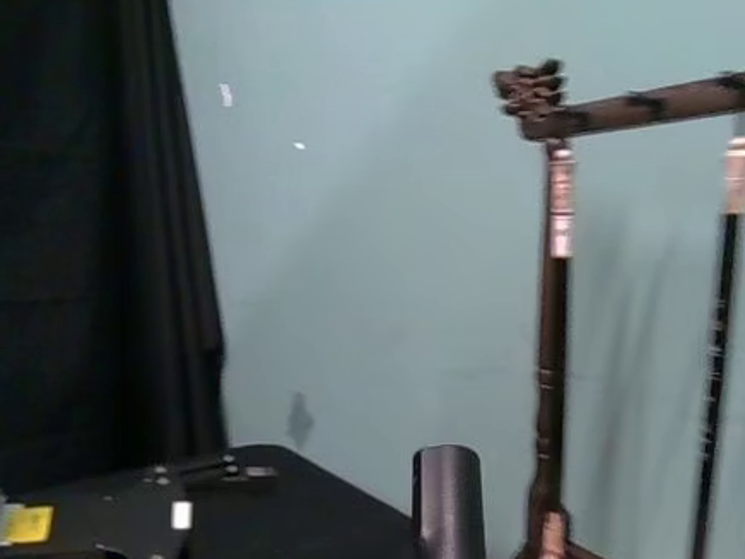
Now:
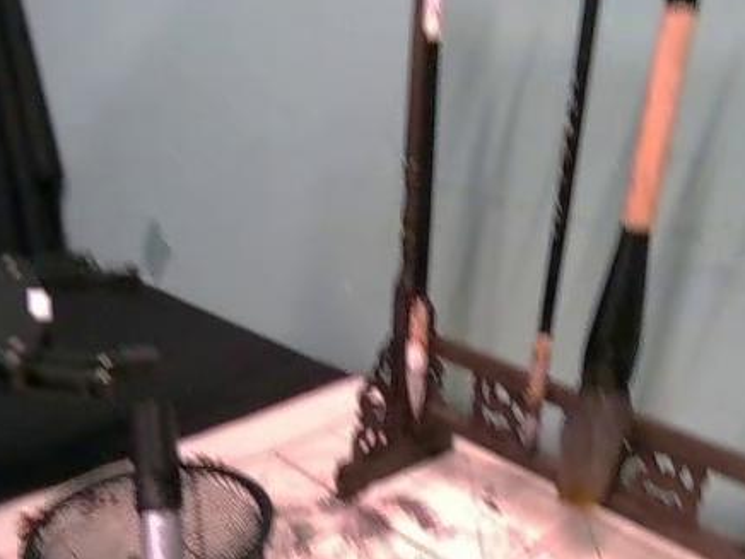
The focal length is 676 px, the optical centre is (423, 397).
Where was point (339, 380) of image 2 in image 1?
hidden
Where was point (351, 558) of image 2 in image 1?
out of view
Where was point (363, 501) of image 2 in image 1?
out of view
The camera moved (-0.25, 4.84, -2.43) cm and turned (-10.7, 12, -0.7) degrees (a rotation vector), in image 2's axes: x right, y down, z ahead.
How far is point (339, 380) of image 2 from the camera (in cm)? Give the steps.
In image 1: hidden, so can't triangulate
Estimated depth ≈ 64.0 cm
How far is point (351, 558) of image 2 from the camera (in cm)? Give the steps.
In image 1: out of view, so can't triangulate
Estimated depth ≈ 42.8 cm
